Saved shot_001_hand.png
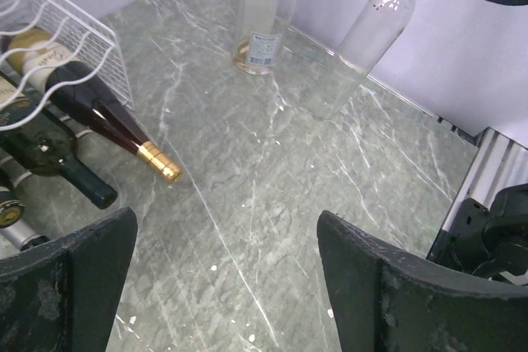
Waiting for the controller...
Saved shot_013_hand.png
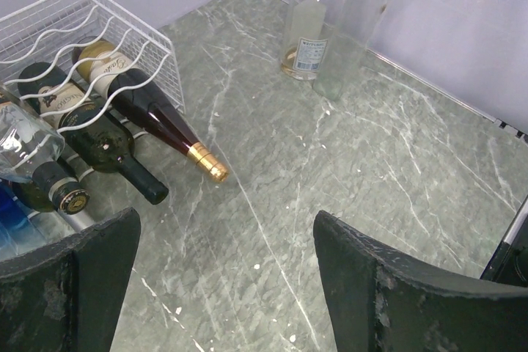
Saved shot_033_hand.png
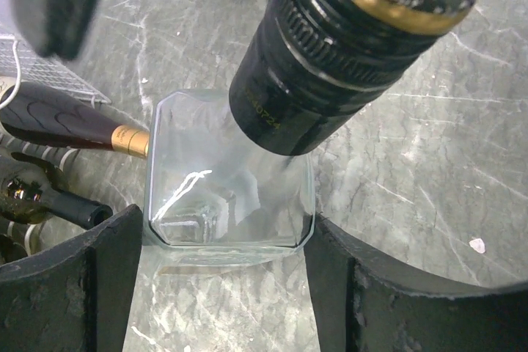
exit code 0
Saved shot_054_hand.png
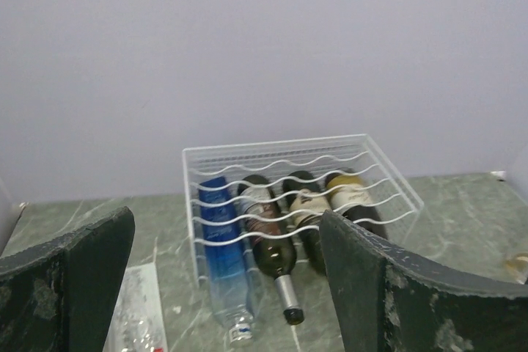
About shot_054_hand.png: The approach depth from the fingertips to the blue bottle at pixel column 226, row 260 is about 13.3 cm.
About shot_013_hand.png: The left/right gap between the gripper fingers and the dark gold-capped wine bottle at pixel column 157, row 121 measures 11.7 cm to the left.
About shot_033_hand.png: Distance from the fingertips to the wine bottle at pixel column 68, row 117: 28.5 cm.
